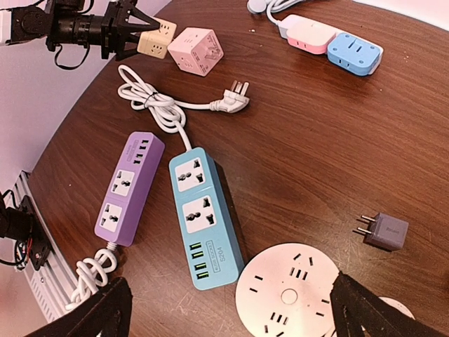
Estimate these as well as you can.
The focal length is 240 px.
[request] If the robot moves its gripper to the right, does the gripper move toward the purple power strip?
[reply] no
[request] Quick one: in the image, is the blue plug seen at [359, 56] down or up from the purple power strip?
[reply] up
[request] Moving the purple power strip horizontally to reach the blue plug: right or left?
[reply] right
